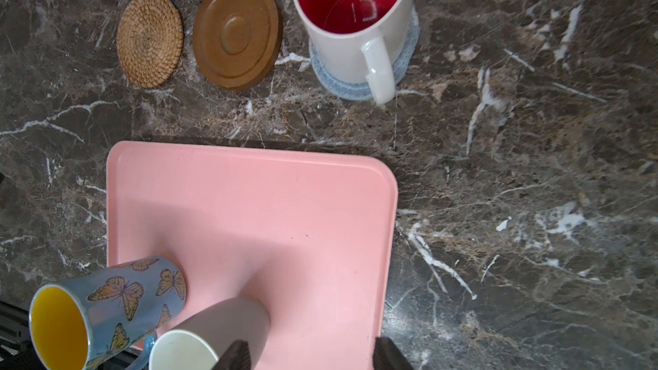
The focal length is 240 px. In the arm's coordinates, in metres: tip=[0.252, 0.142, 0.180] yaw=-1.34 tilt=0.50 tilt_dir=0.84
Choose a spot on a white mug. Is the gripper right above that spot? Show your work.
White mug: pixel (359, 56)
Going straight down, the gripper lands at: (358, 256)
Offset right in the image ≈ 0.007 m
Offset up in the image ≈ 0.156 m
Image right, in the arm's axes = (cos(yaw), sin(yaw)) = (cos(-1.34), sin(-1.34)) = (0.229, -0.973)
Image up, in the arm's axes = (-sin(yaw), cos(yaw)) = (0.973, 0.229)
Move = offset right × image right + offset up × image up = 0.007 × (0.229, -0.973) + 0.156 × (0.973, 0.229) = (0.153, 0.029) m
Goal = tip + move = (0.252, 0.142) + (0.153, 0.029) = (0.405, 0.171) m
Distance to move = √(0.153² + 0.029²) = 0.156 m
Lined up (within 0.02 m)? 0.156 ≥ 0.02, so no
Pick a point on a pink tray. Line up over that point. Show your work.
Pink tray: pixel (275, 222)
Going straight down, the gripper lands at: (358, 256)
Offset right in the image ≈ -0.096 m
Offset up in the image ≈ 0.031 m
Image right, in the arm's axes = (cos(yaw), sin(yaw)) = (cos(-1.34), sin(-1.34)) = (0.229, -0.973)
Image up, in the arm's axes = (-sin(yaw), cos(yaw)) = (0.973, 0.229)
Move = offset right × image right + offset up × image up = -0.096 × (0.229, -0.973) + 0.031 × (0.973, 0.229) = (0.008, 0.101) m
Goal = tip + move = (0.252, 0.142) + (0.008, 0.101) = (0.260, 0.243) m
Distance to move = √(0.008² + 0.101²) = 0.101 m
Lined up before moving (within 0.02 m)? 0.101 ≥ 0.02, so no
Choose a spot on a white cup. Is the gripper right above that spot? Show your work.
White cup: pixel (188, 348)
Going straight down, the gripper lands at: (358, 256)
Offset right in the image ≈ -0.159 m
Offset up in the image ≈ -0.083 m
Image right, in the arm's axes = (cos(yaw), sin(yaw)) = (cos(-1.34), sin(-1.34)) = (0.229, -0.973)
Image up, in the arm's axes = (-sin(yaw), cos(yaw)) = (0.973, 0.229)
Move = offset right × image right + offset up × image up = -0.159 × (0.229, -0.973) + (-0.083) × (0.973, 0.229) = (-0.117, 0.136) m
Goal = tip + move = (0.252, 0.142) + (-0.117, 0.136) = (0.135, 0.278) m
Distance to move = √((-0.117)² + 0.136²) = 0.179 m
Lined up (within 0.02 m)? 0.179 ≥ 0.02, so no
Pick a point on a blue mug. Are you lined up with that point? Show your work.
Blue mug: pixel (93, 314)
Going straight down, the gripper lands at: (358, 256)
Offset right in the image ≈ -0.225 m
Offset up in the image ≈ -0.040 m
Image right, in the arm's axes = (cos(yaw), sin(yaw)) = (cos(-1.34), sin(-1.34)) = (0.229, -0.973)
Image up, in the arm's axes = (-sin(yaw), cos(yaw)) = (0.973, 0.229)
Move = offset right × image right + offset up × image up = -0.225 × (0.229, -0.973) + (-0.040) × (0.973, 0.229) = (-0.090, 0.210) m
Goal = tip + move = (0.252, 0.142) + (-0.090, 0.210) = (0.162, 0.352) m
Distance to move = √((-0.090)² + 0.210²) = 0.228 m
Lined up (within 0.02 m)? 0.228 ≥ 0.02, so no
